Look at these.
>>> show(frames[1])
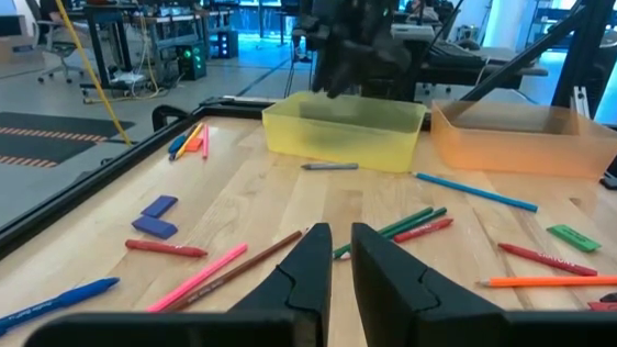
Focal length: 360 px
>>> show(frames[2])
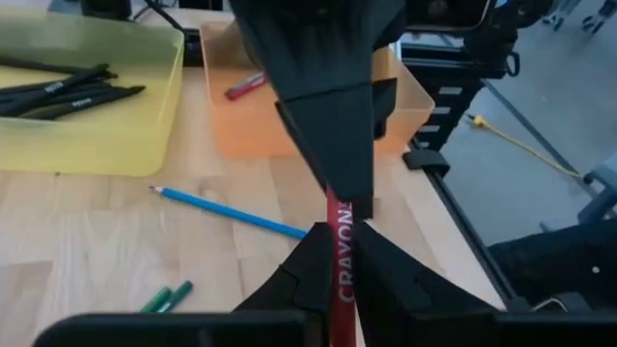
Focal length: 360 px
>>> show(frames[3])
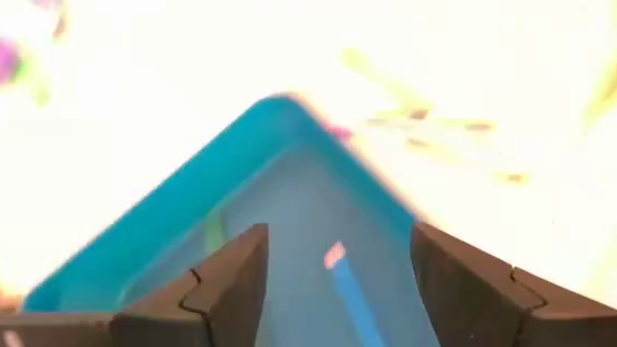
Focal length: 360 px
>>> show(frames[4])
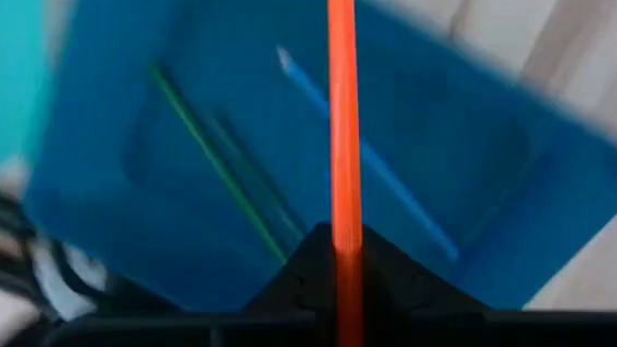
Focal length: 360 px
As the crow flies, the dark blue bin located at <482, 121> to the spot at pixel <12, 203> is 0.35m.
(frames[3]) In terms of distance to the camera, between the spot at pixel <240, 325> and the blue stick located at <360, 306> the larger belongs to the blue stick located at <360, 306>.
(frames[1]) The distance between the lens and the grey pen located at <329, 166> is 0.55m.
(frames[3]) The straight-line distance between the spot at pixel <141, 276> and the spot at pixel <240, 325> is 0.19m.
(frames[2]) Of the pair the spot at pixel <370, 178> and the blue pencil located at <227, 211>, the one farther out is the blue pencil located at <227, 211>.
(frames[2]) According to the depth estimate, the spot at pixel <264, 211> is 0.34m from the camera.
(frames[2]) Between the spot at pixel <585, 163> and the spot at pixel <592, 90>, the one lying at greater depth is the spot at pixel <592, 90>.
